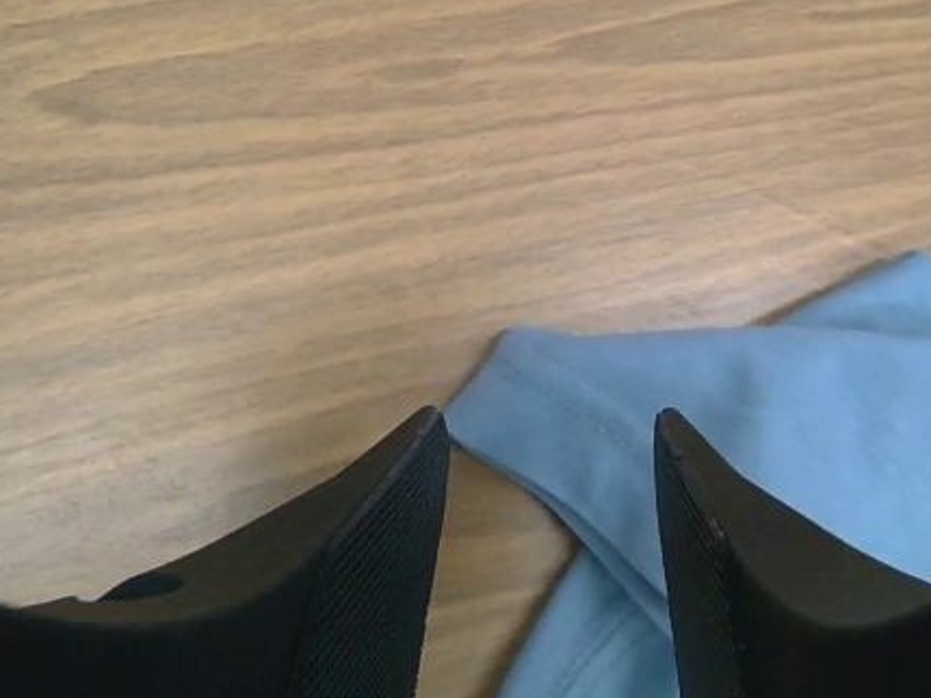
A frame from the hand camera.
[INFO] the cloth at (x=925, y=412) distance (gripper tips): 9.2 centimeters.
